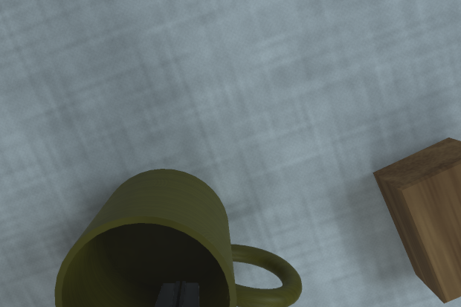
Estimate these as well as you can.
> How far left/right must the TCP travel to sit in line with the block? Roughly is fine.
14 cm to the right
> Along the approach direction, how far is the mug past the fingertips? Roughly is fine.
approximately 10 cm
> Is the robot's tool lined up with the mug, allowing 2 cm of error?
no
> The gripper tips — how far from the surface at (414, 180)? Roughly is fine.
approximately 14 cm
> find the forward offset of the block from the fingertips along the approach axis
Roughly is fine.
approximately 7 cm
